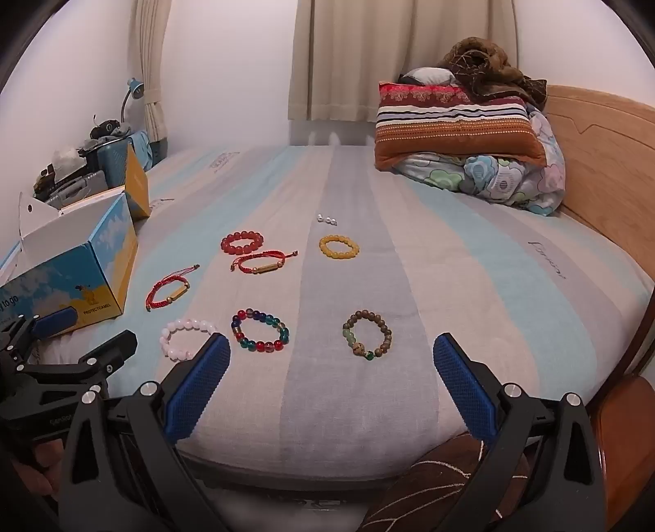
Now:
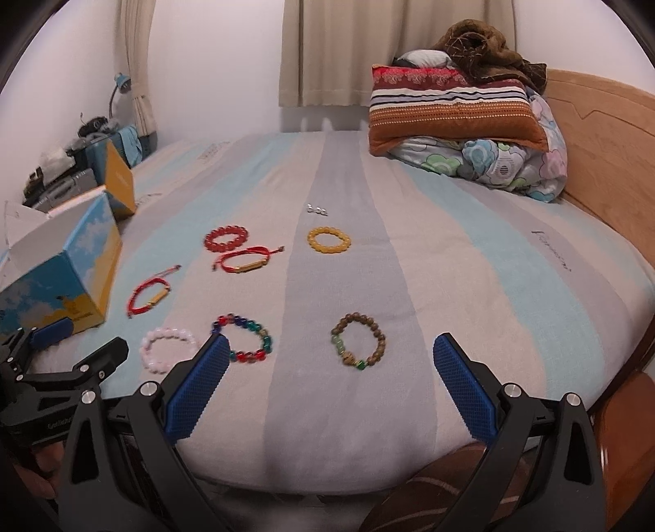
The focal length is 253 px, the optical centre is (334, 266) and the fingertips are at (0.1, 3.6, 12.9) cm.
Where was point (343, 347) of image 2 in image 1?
[354, 339]
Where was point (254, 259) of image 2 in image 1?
[270, 262]
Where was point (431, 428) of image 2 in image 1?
[433, 413]
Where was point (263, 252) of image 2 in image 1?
[278, 255]
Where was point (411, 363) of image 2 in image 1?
[415, 356]
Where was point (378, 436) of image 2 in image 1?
[385, 420]
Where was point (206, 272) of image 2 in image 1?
[224, 272]
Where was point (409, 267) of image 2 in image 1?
[413, 273]
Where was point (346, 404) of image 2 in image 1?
[357, 390]
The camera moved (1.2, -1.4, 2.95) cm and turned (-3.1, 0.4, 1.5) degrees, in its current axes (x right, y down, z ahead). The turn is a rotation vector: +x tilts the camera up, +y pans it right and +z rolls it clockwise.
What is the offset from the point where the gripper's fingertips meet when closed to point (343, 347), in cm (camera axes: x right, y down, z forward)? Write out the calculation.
Match in image 1: (354, 339)
Lens distortion: small
With the camera's turn undone = (354, 339) rotated by (3.1, -0.4, -1.5) degrees = (354, 324)
Disparity in y = 324 - 347 = -23 px
Pixels from centre = 324 - 266 = 58 px
Depth = (focal length * move down - pixels from centre * move ahead) / disparity = (253 * (-1.4) - 58 * 2.95) / (-23) = (-354.2 - 171.1) / (-23) = -525.3 / (-23) = 22.8 cm
Right of the camera ≈ 0.9 cm
Down from the camera ≈ 7.6 cm
From the fingertips = (right, down, depth) - fingertips = (0.9, 7.6, 22.8) - (0.1, 3.6, 12.9) = (0.8, 4.0, 9.9) cm
Would the fingertips close on that exact spot? no
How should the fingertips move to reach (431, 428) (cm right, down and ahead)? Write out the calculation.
Match in image 1: (433, 413)
Lens distortion: too large to triangulate
Depth by eye ≈ 17.1 cm
Right of the camera ≈ 8.3 cm
Down from the camera ≈ 13.8 cm
From the fingertips = (right, down, depth) - fingertips = (8.3, 13.8, 17.1) - (0.1, 3.6, 12.9) = (8.2, 10.2, 4.2) cm
Would the fingertips close on that exact spot? no
